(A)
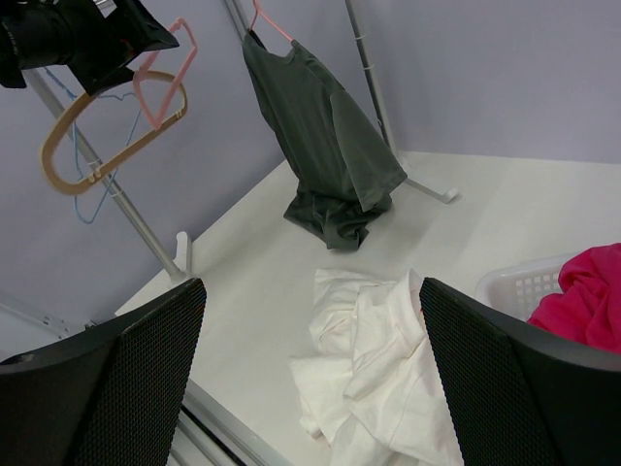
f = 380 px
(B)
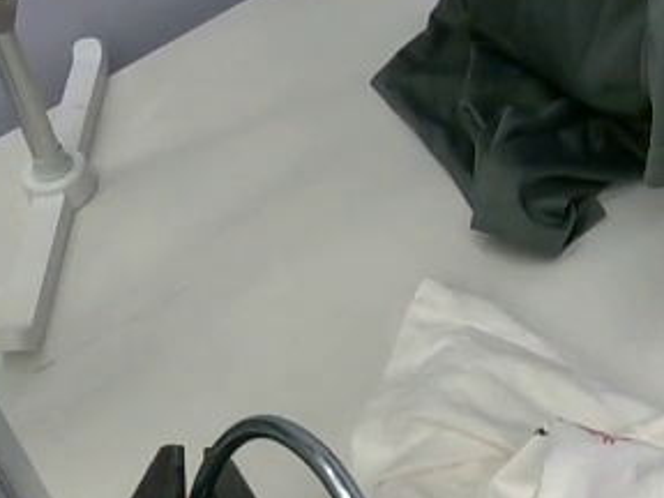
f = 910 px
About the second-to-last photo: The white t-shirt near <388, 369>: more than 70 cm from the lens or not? Nope
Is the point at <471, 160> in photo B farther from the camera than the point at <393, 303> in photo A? Yep
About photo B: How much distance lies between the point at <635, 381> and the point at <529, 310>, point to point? About 8.0 cm
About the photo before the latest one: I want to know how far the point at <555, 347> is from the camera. About 8.0 cm
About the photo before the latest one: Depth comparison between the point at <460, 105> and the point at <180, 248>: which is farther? The point at <180, 248>
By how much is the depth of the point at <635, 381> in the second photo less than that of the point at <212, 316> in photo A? 18.6 cm
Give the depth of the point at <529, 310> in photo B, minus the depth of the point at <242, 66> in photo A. -41.5 cm
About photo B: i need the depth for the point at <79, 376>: About 60.8 cm
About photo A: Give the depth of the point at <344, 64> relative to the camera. About 88.3 cm
